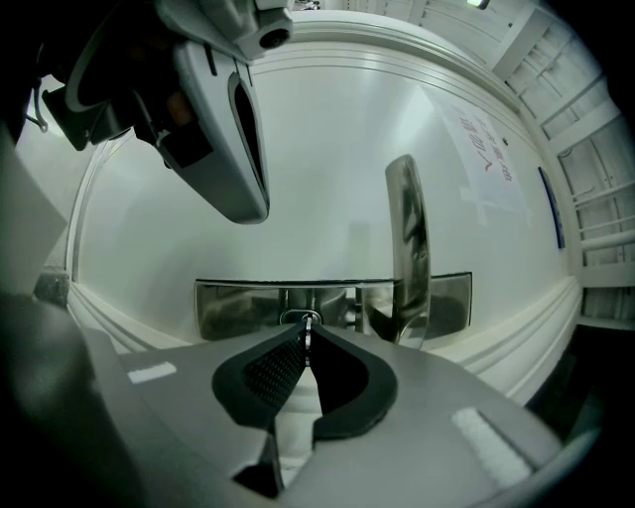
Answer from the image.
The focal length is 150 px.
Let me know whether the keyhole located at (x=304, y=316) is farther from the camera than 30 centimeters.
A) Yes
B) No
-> B
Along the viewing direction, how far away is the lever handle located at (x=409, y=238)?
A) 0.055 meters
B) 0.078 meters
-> B
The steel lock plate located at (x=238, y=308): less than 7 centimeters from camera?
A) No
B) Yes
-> A
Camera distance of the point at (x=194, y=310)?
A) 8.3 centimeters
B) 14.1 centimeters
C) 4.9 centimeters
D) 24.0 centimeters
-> B
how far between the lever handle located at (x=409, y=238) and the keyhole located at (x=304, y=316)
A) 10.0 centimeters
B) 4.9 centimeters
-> A
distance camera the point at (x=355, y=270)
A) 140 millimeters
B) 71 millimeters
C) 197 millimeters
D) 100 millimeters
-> A
